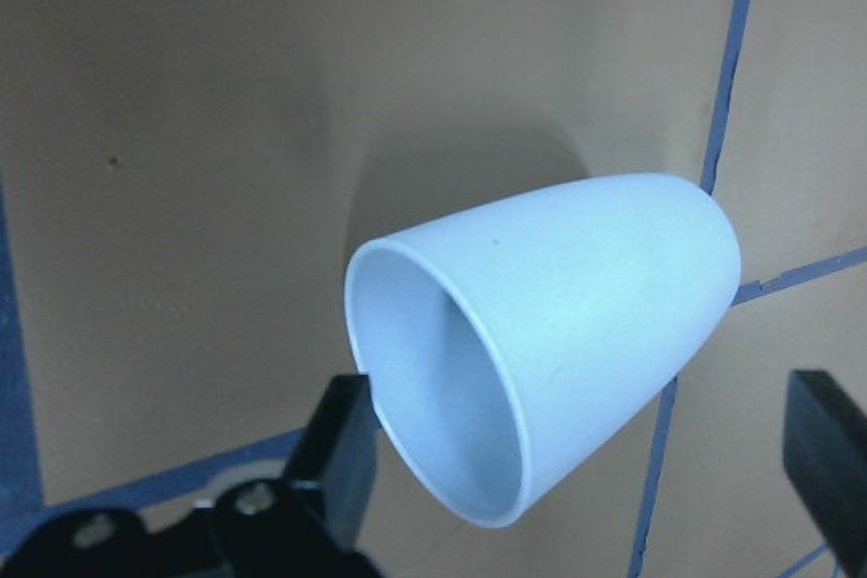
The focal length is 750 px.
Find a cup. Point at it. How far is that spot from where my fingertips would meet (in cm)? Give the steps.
Where the fingertips would meet: pixel (579, 392), depth ≈ 15.9 cm
Cup: pixel (518, 324), depth ≈ 16.9 cm
Forward = object depth - fingertip depth = 16.9 - 15.9 = 1.0 cm
Right of the fingertips ≈ -1.3 cm
Down from the fingertips ≈ -1.3 cm
Total distance = sqrt(forward^2 + right^2 + down^2) = sqrt(1.0^2 + (-1.3)^2 + (-1.3)^2) = 2.1 cm
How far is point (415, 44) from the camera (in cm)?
20.8
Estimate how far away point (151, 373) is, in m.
0.19
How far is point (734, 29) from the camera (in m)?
0.29
